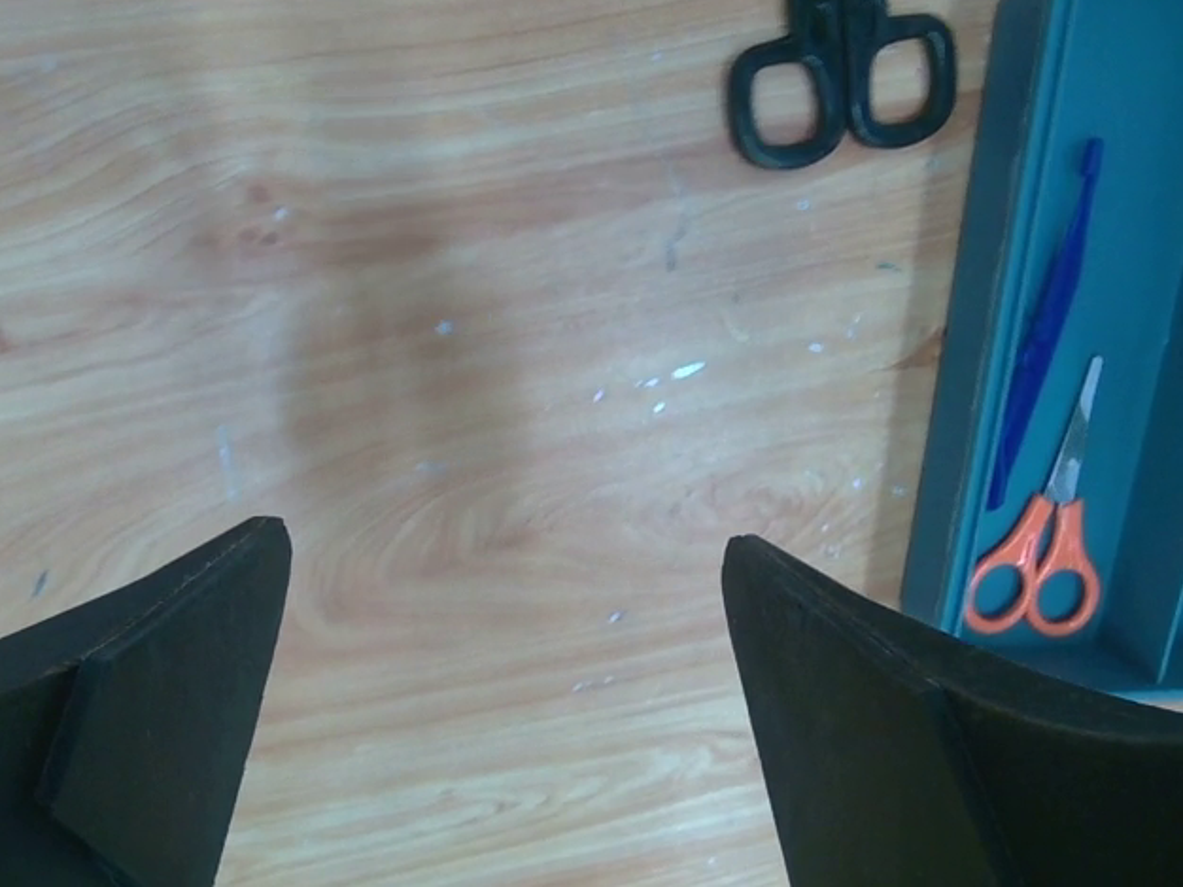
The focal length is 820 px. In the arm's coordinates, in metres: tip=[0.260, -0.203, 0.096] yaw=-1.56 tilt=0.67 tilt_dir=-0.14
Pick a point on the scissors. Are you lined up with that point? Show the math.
Scissors: at (843, 27)
Where the gripper would land if lowered straight down: (471, 443)
Error right in the image ≈ 0.095 m
Error up in the image ≈ 0.112 m
Image right, in the arm's axes = (cos(yaw), sin(yaw)) = (cos(-1.56), sin(-1.56)) = (0.011, -1.000)
Image up, in the arm's axes = (-sin(yaw), cos(yaw)) = (1.000, 0.011)
Move = error right * image right + error up * image up = 0.095 * (0.011, -1.000) + 0.112 * (1.000, 0.011) = (0.113, -0.094) m
Target = tip + move = (0.260, -0.203) + (0.113, -0.094) = (0.373, -0.297) m
Length of the move = sqrt(0.113^2 + (-0.094)^2) = 0.147 m
Lined up (within 0.02 m)? 0.147 >= 0.02, so no
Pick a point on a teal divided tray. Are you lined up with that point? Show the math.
Teal divided tray: at (1140, 63)
Where the gripper would land if lowered straight down: (471, 443)
Error right in the image ≈ 0.183 m
Error up in the image ≈ 0.108 m
Image right, in the arm's axes = (cos(yaw), sin(yaw)) = (cos(-1.56), sin(-1.56)) = (0.011, -1.000)
Image up, in the arm's axes = (-sin(yaw), cos(yaw)) = (1.000, 0.011)
Move = error right * image right + error up * image up = 0.183 * (0.011, -1.000) + 0.108 * (1.000, 0.011) = (0.110, -0.182) m
Target = tip + move = (0.260, -0.203) + (0.110, -0.182) = (0.370, -0.385) m
Length of the move = sqrt(0.110^2 + (-0.182)^2) = 0.213 m
Lined up (within 0.02 m)? 0.213 >= 0.02, so no
